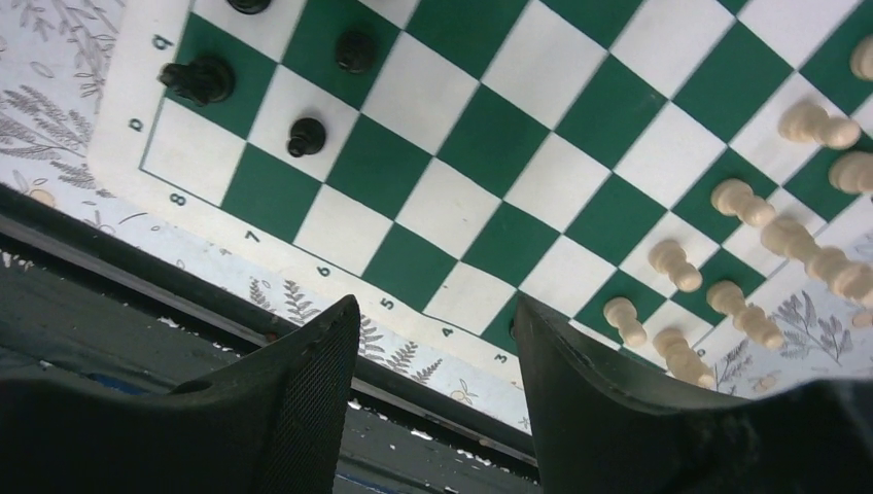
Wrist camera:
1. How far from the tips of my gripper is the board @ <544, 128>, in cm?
9.6
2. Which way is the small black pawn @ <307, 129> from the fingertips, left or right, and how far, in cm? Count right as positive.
-5.5
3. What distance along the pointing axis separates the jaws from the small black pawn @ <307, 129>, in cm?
7.8
